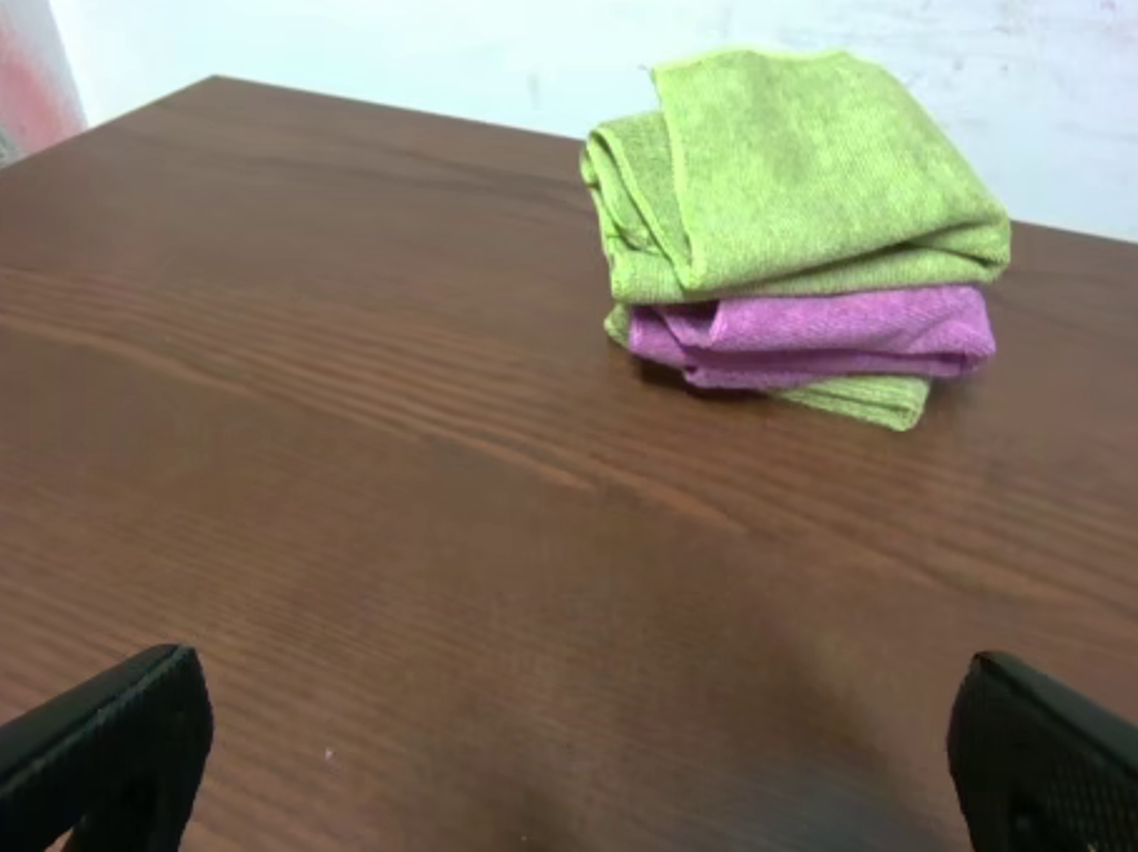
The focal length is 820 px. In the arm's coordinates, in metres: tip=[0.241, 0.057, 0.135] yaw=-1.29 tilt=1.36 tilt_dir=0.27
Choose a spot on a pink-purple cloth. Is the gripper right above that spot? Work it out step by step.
Pink-purple cloth: pixel (748, 342)
Spot straight below the gripper: below the picture
Offset right in the picture ≈ 0.075 m
Offset up in the picture ≈ 0.216 m
Picture right, in the arm's axes = (cos(yaw), sin(yaw)) = (cos(-1.29), sin(-1.29)) = (0.277, -0.961)
Picture up, in the arm's axes = (-sin(yaw), cos(yaw)) = (0.961, 0.277)
Move = offset right × picture right + offset up × picture up = 0.075 × (0.277, -0.961) + 0.216 × (0.961, 0.277) = (0.228, -0.012) m
New position = tip + move = (0.241, 0.057) + (0.228, -0.012) = (0.469, 0.045) m
Length of the move = √(0.228² + (-0.012)²) = 0.228 m
Lined up (within 0.02 m)? 0.228 ≥ 0.02, so no
